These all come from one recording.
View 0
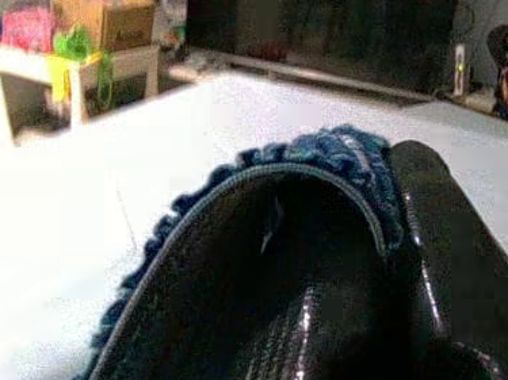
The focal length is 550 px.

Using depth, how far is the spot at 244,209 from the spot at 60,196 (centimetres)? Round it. 45
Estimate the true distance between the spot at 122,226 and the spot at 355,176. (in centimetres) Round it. 41
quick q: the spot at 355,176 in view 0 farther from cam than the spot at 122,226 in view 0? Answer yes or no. no
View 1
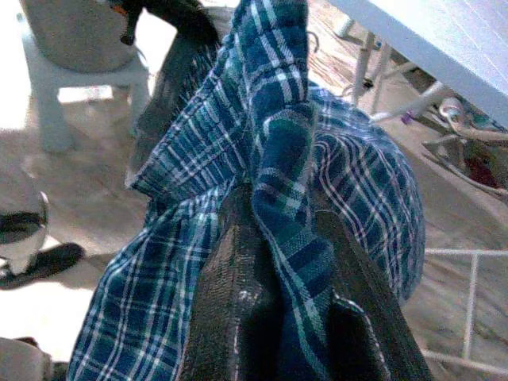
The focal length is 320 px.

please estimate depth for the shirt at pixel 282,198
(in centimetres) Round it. 7
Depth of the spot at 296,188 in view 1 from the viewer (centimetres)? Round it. 7
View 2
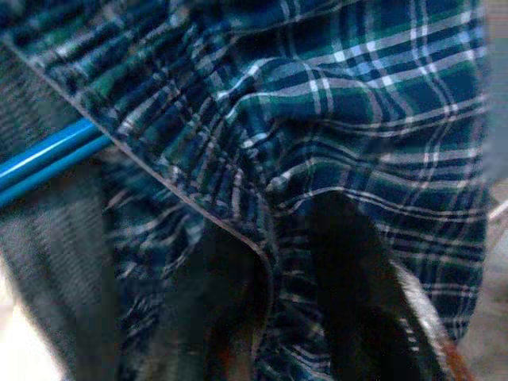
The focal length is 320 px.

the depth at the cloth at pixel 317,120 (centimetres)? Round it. 9
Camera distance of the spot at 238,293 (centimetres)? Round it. 6
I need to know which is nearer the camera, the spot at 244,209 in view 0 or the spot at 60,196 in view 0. spot at 244,209 in view 0
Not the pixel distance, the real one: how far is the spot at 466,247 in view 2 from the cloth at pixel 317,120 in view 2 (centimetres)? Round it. 7
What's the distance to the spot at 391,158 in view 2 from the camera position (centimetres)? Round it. 10
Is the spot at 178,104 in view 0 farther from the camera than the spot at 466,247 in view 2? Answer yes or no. yes
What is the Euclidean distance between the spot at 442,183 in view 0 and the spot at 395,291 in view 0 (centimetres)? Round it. 2
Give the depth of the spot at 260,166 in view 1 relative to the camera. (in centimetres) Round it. 7
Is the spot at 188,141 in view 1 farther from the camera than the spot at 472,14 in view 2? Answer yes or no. yes
